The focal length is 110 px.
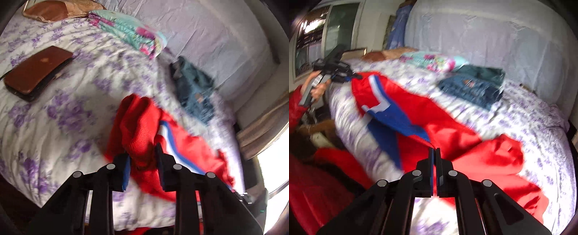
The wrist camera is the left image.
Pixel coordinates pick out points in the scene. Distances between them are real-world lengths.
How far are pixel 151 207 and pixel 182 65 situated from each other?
0.57 meters

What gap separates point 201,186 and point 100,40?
44.1 cm

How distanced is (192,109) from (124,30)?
0.47m

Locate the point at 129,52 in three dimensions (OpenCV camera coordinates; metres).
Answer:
(-0.055, -0.256, 0.372)

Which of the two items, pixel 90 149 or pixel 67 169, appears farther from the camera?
pixel 90 149

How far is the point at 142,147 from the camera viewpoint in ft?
0.40

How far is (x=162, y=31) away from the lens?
0.66 meters

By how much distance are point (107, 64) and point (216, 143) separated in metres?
0.58

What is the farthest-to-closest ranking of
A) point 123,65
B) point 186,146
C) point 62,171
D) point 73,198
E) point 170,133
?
point 123,65 → point 186,146 → point 170,133 → point 62,171 → point 73,198

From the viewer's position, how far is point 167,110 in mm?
322

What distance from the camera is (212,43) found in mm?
614

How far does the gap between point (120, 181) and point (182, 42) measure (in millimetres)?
962

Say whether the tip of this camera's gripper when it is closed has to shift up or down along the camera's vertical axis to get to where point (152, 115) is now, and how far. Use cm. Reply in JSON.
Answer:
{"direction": "up", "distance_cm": 3.9}

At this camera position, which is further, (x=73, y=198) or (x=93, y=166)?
(x=93, y=166)

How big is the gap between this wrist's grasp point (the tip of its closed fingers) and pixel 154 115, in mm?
50

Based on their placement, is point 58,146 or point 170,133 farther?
point 170,133

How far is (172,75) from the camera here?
1.751 feet

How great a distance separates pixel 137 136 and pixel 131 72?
0.22m

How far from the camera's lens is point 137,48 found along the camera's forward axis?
1.413 ft

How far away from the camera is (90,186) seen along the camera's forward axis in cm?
6.3

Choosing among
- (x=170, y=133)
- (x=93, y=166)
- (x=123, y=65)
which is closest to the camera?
(x=93, y=166)

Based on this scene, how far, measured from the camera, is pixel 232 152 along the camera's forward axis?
669 mm

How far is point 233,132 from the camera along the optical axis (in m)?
0.80

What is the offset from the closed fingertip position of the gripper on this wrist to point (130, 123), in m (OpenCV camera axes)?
(-0.016, -0.029, 0.003)

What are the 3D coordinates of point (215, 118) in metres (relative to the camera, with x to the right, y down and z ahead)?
(0.562, -0.002, 0.736)

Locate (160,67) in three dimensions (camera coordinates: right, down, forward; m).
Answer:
(0.083, -0.259, 0.514)

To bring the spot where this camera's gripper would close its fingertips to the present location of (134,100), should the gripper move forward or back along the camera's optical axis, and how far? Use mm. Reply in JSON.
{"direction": "forward", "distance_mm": 22}
